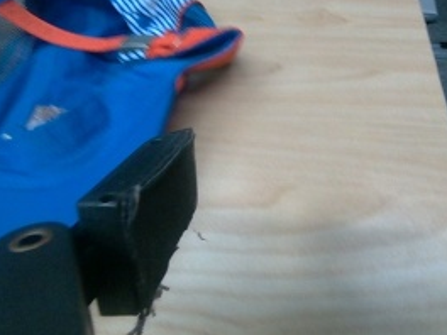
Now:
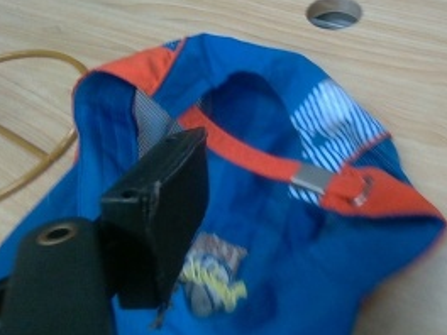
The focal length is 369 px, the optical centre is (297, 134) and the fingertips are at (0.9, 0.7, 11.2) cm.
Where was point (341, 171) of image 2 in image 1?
[163, 36]
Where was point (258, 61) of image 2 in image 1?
out of view
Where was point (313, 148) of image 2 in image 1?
[139, 29]
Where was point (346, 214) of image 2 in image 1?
[167, 55]
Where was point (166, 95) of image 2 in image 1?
out of view
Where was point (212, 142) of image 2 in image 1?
[39, 33]
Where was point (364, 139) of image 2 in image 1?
[179, 6]
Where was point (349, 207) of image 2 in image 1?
[170, 51]
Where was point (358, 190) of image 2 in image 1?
[176, 39]
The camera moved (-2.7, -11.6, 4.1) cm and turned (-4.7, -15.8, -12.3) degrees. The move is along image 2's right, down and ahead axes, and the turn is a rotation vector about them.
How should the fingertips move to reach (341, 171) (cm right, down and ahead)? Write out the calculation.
Match in image 1: (163, 36)
Lens distortion: small
Corrected for the turn = (163, 36) rotated by (4.7, 15.8, 12.3) degrees = (293, -6)
Parallax in y = -6 − 171 = -177 px
Pixels from centre = -6 − 134 = -140 px
Depth = (focal length × move down − pixels from centre × move ahead) ÷ parallax = (369 × (-11.6) − (-140) × 4.1) ÷ (-177) = (-4280.4 − (-574)) ÷ (-177) = -3706.4 ÷ (-177) = 20.9 cm
Right of the camera = (x − centre x) × depth ÷ focal length = (341 − 297) × 20.9 ÷ 369 = 2.5 cm
Down from the camera = (y − centre y) × depth ÷ focal length = (171 − 134) × 20.9 ÷ 369 = 2.1 cm
Offset = (right, down, depth) − fingertips = (2.5, 2.1, 20.9) − (0.9, 0.7, 11.2) = (1.6, 1.4, 9.7) cm
Between the fingers? no
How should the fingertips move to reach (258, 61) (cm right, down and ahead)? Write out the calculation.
Match in image 1: out of view, so can't triangulate
Depth by eye ≈ 21.6 cm
Right of the camera = (x − centre x) × depth ÷ focal length = (258 − 297) × 21.6 ÷ 369 = -2.3 cm
Down from the camera = (y − centre y) × depth ÷ focal length = (61 − 134) × 21.6 ÷ 369 = -4.3 cm
Offset = (right, down, depth) − fingertips = (-2.3, -4.3, 21.6) − (0.9, 0.7, 11.2) = (-3.2, -5.0, 10.4) cm
Between the fingers? no
